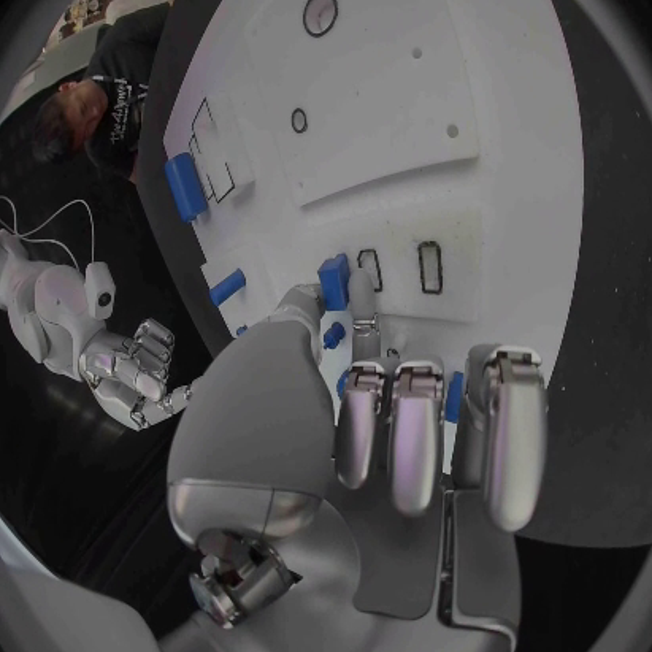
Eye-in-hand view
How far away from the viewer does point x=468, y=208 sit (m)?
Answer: 0.081 meters
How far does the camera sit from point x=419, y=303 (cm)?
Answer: 11.9 centimeters
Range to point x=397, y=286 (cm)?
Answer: 12.3 centimeters
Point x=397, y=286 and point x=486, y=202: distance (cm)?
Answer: 6.2 centimeters
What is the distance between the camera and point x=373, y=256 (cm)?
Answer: 12.3 centimeters
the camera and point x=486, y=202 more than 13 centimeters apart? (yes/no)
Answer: no
